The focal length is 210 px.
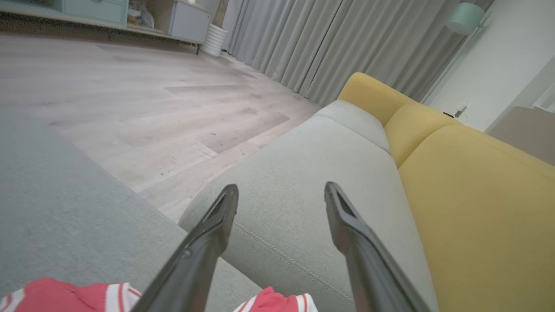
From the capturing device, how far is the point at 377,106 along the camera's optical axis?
2220 millimetres

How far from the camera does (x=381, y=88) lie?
216.9cm

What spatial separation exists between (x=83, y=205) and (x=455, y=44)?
3.548 metres

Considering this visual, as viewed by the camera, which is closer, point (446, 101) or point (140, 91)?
point (140, 91)

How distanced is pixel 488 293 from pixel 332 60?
3.169 m

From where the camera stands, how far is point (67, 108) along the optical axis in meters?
0.910

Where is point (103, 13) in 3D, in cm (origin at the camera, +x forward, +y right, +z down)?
(149.0, -127.5, -117.7)

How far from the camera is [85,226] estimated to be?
0.235 meters

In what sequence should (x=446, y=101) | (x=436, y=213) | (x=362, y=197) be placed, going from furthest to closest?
(x=446, y=101)
(x=436, y=213)
(x=362, y=197)

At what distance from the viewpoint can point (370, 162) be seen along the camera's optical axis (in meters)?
0.892

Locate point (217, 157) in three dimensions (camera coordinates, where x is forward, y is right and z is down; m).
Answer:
(1.093, -0.307, -0.083)

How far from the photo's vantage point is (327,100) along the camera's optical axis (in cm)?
318.0

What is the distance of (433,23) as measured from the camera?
7.965 feet

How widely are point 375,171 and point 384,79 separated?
258.0 centimetres

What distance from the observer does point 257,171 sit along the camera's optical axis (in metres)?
0.515

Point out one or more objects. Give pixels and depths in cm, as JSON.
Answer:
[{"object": "garment", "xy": [65, 294], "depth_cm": 16.4}]

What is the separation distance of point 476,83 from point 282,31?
2.460 metres

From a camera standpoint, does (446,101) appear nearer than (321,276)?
No
